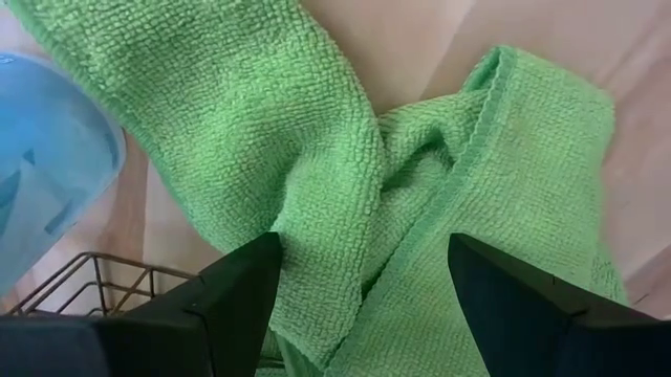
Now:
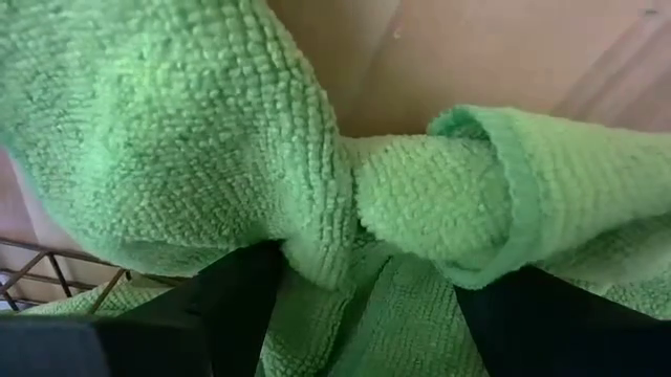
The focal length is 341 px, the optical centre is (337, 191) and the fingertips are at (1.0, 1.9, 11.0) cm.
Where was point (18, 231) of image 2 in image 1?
[135, 252]
